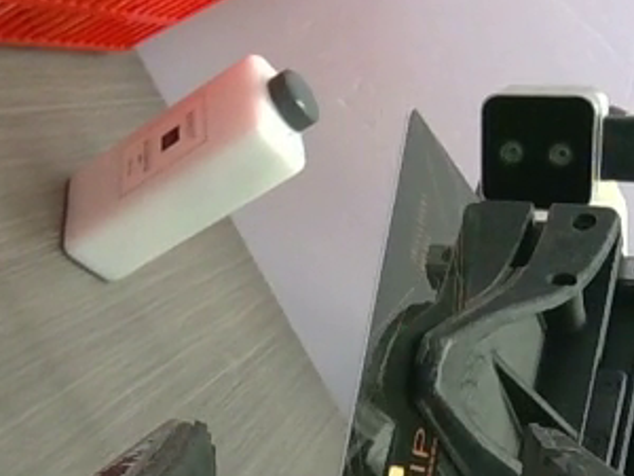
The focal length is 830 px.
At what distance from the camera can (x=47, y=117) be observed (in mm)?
602

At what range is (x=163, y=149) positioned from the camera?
524mm

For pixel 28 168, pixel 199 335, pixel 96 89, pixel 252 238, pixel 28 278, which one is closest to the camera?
pixel 28 278

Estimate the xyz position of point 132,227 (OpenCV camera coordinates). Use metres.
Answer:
(-0.113, -0.005, 0.528)

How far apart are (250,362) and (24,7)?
0.987 ft

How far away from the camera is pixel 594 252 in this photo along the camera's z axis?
0.801 feet

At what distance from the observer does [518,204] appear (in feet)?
0.89

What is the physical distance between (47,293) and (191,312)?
0.465ft

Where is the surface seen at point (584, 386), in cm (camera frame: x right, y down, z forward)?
(7.8, 4.3, 23.3)

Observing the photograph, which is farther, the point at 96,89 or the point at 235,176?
the point at 96,89

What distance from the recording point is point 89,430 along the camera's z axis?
481 millimetres

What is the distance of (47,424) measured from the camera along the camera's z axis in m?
0.46

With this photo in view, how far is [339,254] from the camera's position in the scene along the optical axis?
77.0 cm

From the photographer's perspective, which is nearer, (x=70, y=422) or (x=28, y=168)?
(x=70, y=422)

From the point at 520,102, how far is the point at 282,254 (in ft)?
1.64

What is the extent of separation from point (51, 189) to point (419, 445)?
17.12 inches

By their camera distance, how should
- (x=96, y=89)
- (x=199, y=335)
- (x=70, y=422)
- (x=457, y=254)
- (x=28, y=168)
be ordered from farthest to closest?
1. (x=96, y=89)
2. (x=199, y=335)
3. (x=28, y=168)
4. (x=70, y=422)
5. (x=457, y=254)

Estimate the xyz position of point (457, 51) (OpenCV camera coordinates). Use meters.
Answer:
(0.118, -0.153, 0.707)

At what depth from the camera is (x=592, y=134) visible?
28.9cm

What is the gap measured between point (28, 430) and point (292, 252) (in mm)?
373

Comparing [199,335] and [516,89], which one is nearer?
[516,89]

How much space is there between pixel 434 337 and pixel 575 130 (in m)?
0.14

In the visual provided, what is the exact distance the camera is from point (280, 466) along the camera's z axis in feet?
2.08
